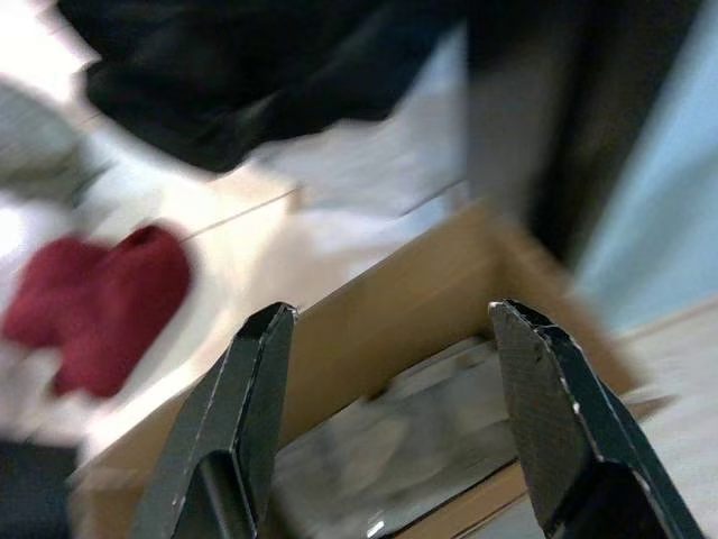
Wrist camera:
Prompt: Checking: how far is point [669, 133] from my camera right now?
Response: roughly 264 millimeters

Prompt: Estimate, in the real 3D scene, the distance from point [445, 481] to point [543, 517].
Response: roughly 514 millimeters

Prompt: Which is further into the scene, point [543, 517] or point [445, 481]?
Response: point [445, 481]

Prompt: whats closer to the camera point [248, 364] or point [44, 299]
Response: point [248, 364]

Prompt: From the camera, how far is point [365, 405]?
Response: roughly 630 millimeters

Prompt: how far away is point [356, 421] from the camera in this shot
Response: roughly 614 millimeters

